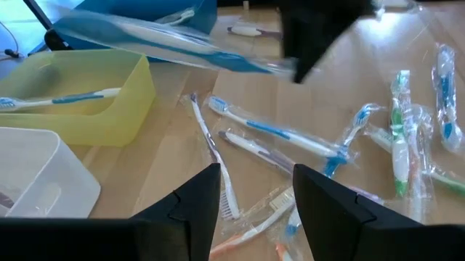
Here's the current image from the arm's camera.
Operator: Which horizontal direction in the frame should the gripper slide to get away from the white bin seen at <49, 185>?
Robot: right
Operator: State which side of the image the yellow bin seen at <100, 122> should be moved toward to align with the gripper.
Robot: right
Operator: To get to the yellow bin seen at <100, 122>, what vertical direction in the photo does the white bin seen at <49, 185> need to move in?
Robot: up
